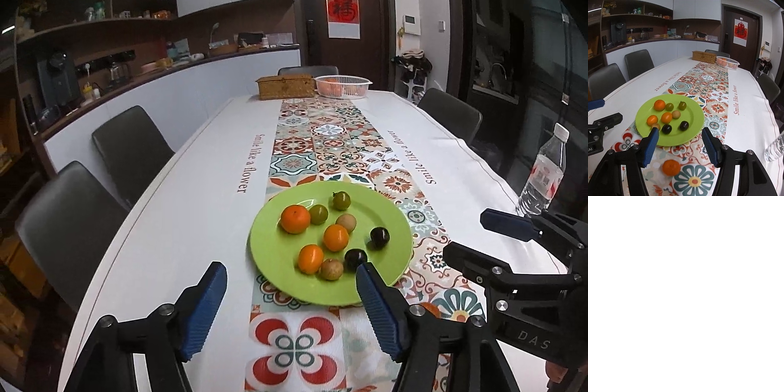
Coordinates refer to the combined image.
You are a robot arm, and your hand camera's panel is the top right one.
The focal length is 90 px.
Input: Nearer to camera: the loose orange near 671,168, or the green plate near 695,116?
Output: loose orange
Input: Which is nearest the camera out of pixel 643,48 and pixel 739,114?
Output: pixel 739,114
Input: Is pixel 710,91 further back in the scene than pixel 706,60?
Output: no
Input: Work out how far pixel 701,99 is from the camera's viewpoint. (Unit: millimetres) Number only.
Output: 392
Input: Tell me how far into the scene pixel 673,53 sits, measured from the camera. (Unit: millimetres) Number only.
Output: 1758
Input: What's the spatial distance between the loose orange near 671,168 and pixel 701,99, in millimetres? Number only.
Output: 294
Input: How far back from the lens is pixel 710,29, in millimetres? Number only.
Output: 1604
